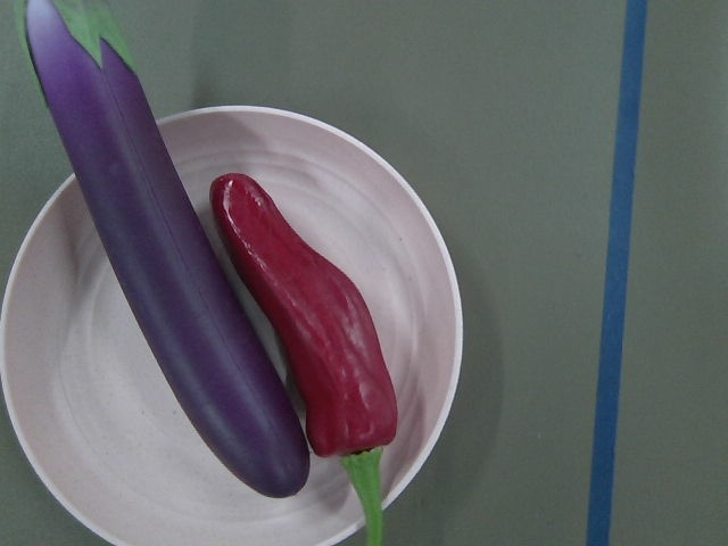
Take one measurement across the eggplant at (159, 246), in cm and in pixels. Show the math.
Physical size: about 3.8 cm
Opposite edges: (113, 268), (202, 227)
Size in pixels = sqrt((202 - 113)^2 + (268 - 227)^2) = 98 px
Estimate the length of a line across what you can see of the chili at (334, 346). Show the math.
Physical size: about 3.9 cm
Opposite edges: (289, 365), (375, 329)
Size in pixels = sqrt((375 - 289)^2 + (365 - 329)^2) = 93 px
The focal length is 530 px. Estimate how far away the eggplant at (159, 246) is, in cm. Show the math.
Depth = focal length * physical size / size in pixels = 530 * 3.8 / 98 = 20.6 cm
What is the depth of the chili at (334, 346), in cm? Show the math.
Depth = focal length * physical size / size in pixels = 530 * 3.9 / 93 = 22.2 cm
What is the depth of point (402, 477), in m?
0.213
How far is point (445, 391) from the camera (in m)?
0.217
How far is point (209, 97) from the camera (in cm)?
27.1
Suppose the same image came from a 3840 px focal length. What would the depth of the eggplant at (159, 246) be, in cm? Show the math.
Depth = focal length * physical size / size in pixels = 3840 * 3.8 / 98 = 148.9 cm
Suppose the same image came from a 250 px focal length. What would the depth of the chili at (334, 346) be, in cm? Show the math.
Depth = focal length * physical size / size in pixels = 250 * 3.9 / 93 = 10.5 cm
